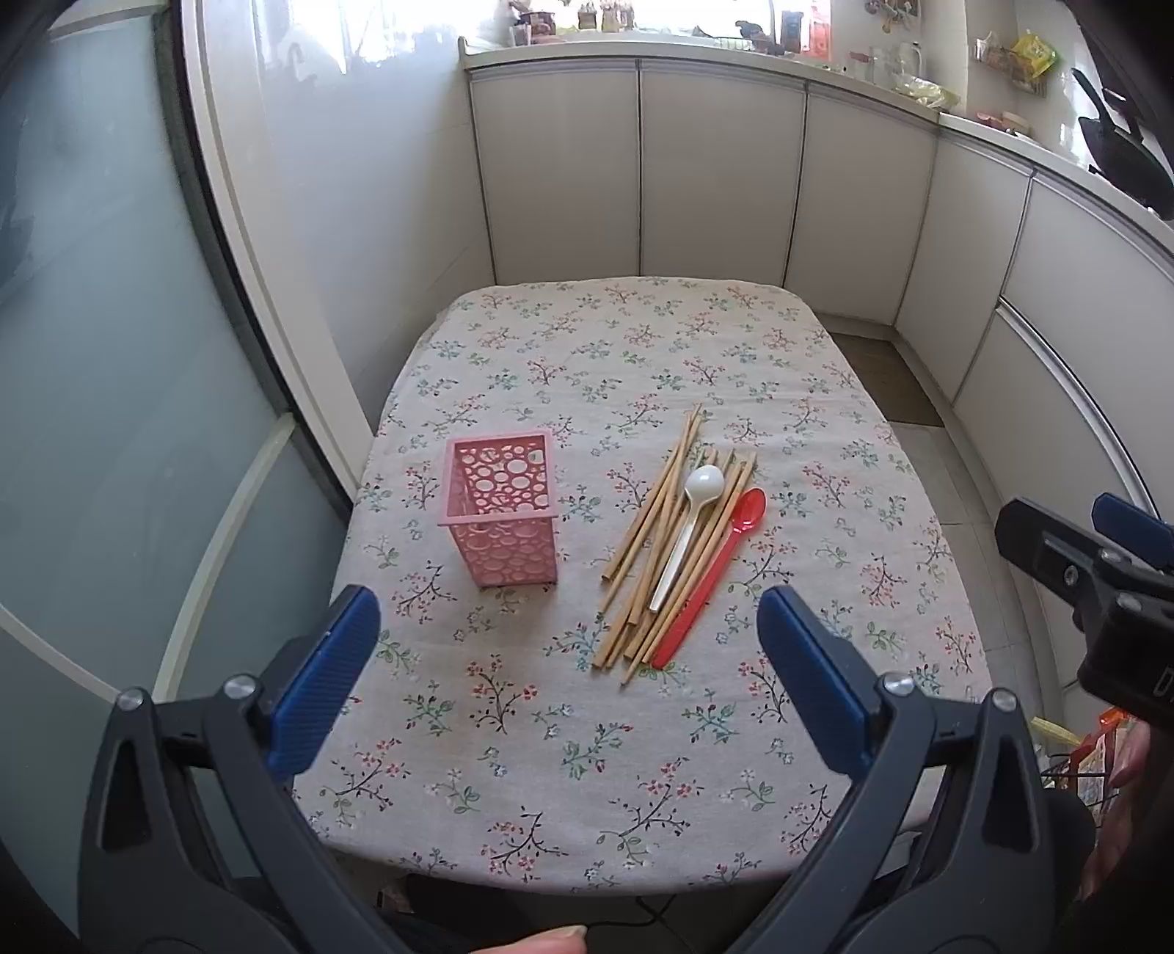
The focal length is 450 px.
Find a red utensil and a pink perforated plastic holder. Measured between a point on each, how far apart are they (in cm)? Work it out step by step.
Red utensil: pixel (752, 505), depth ≈ 37.6 cm
Pink perforated plastic holder: pixel (499, 488), depth ≈ 35.7 cm
Gap in the image plane ≈ 21.9 cm
Depth gap = 37.6 - 35.7 = 1.9 cm
Distance = sqrt(gap in the image plane^2 + depth gap^2) = sqrt(21.9^2 + 1.9^2) = 22.0 cm
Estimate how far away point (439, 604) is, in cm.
33.5
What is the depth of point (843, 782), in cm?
21.3
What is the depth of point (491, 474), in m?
0.343
